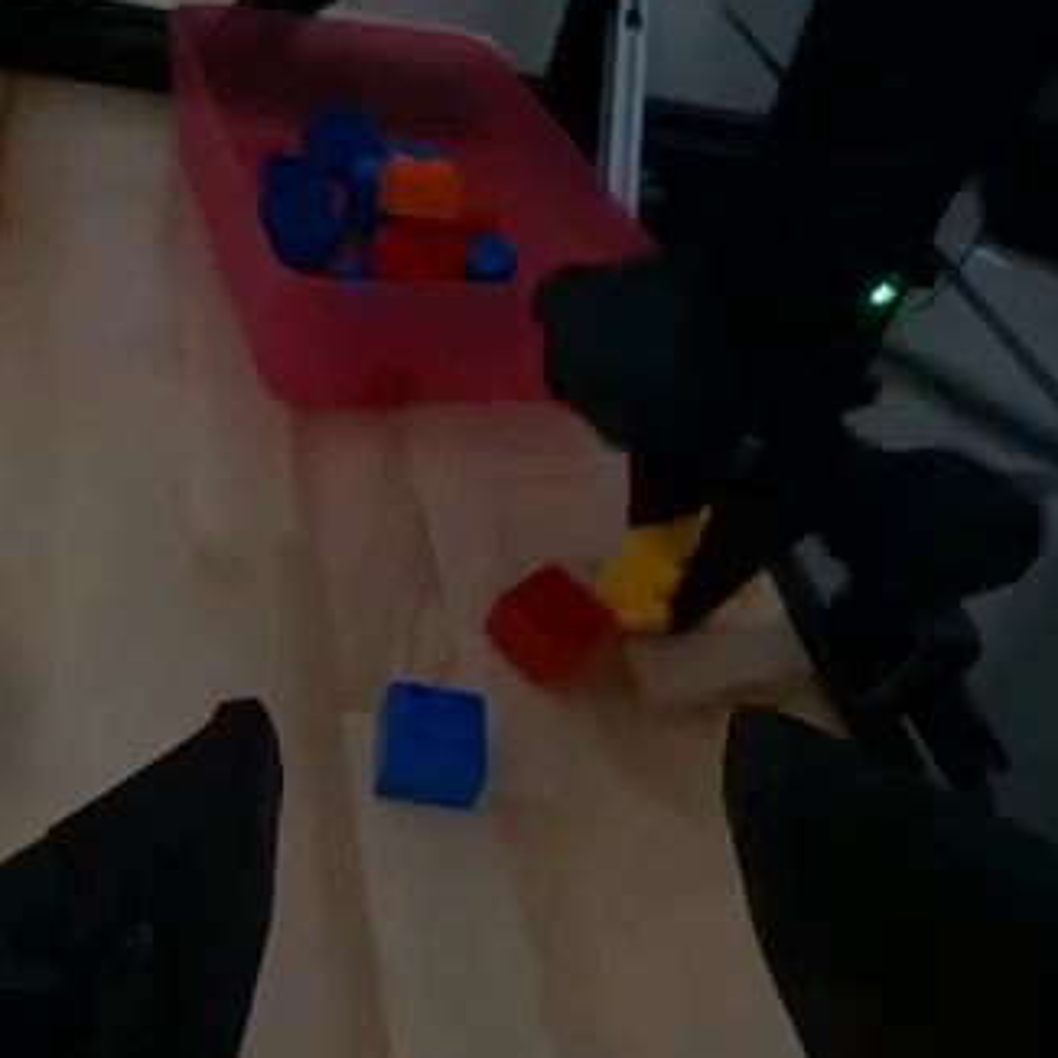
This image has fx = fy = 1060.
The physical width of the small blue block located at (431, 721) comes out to 33 millimetres.
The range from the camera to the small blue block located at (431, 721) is 329 millimetres.
